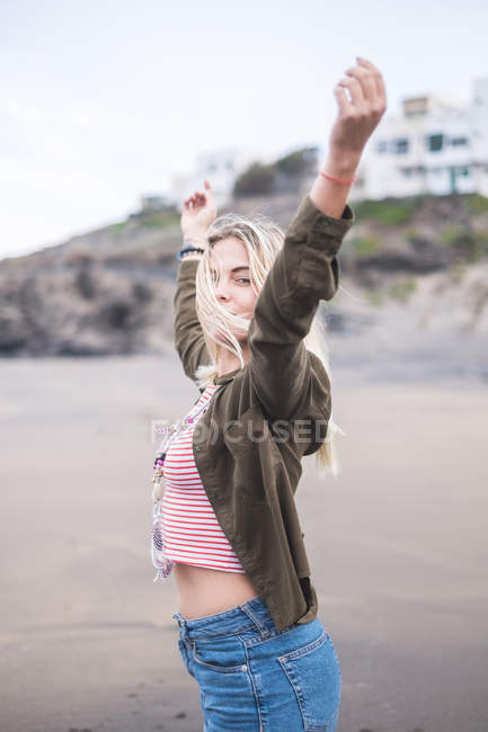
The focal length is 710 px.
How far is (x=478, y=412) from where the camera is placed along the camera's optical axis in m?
9.66

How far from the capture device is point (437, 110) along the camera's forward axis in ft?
146

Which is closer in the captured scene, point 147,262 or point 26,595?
point 26,595

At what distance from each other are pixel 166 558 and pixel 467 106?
49.1m

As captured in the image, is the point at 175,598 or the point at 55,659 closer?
the point at 55,659

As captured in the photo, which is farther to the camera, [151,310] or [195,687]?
[151,310]

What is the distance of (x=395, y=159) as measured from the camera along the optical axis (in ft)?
137

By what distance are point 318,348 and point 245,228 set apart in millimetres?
353

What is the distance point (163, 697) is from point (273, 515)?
92.0 inches

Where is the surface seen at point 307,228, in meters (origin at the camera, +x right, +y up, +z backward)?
(0.11, 0.25, -1.29)

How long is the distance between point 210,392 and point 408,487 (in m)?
4.98

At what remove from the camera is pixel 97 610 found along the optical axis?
4.30 metres

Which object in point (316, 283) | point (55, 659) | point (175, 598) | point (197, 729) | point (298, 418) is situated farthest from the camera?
point (175, 598)

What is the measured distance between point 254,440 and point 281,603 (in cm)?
38

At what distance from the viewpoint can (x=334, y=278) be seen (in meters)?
1.32

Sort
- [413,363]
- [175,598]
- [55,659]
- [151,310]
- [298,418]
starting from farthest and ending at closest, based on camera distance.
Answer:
1. [151,310]
2. [413,363]
3. [175,598]
4. [55,659]
5. [298,418]

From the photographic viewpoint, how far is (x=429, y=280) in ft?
76.9

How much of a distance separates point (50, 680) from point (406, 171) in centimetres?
4209

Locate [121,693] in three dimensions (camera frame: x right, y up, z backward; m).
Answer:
(-0.60, -1.61, -3.48)

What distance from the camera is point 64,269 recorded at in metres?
31.6

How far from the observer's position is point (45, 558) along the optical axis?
5105 millimetres

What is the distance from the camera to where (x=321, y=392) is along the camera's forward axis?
1.55 m

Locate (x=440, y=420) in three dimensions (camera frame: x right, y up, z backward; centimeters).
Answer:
(259, -72, -937)
